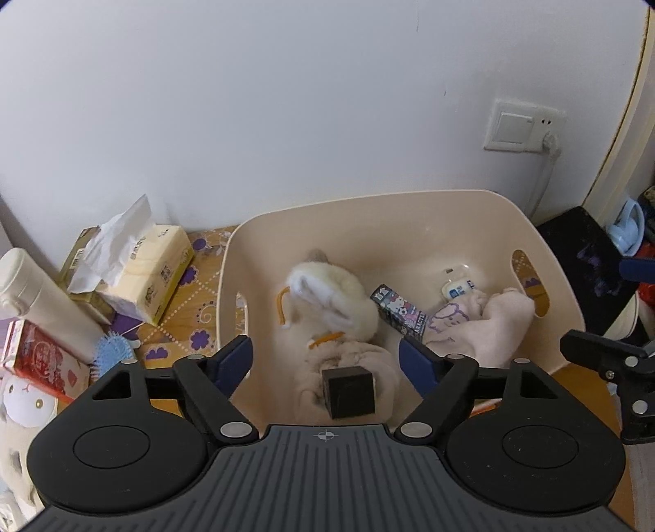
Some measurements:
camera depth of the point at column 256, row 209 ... 43.5cm
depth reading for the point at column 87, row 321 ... 29.0cm
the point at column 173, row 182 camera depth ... 36.3cm
